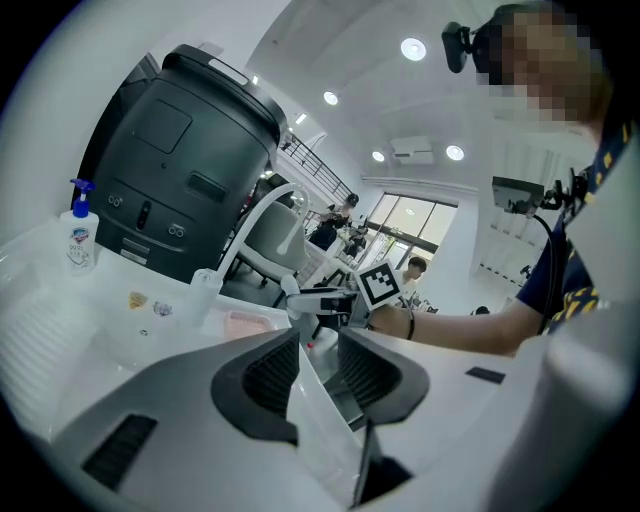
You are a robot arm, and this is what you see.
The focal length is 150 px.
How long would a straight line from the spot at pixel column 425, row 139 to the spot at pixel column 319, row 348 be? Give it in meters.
5.420 m
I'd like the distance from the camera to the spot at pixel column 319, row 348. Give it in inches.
45.8 in
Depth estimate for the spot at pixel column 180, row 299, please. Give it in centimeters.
25.4 cm
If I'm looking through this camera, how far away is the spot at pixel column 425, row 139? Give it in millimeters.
3112 mm
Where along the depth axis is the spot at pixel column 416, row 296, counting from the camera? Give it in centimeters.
342.3 cm
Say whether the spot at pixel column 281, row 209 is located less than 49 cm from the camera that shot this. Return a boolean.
False
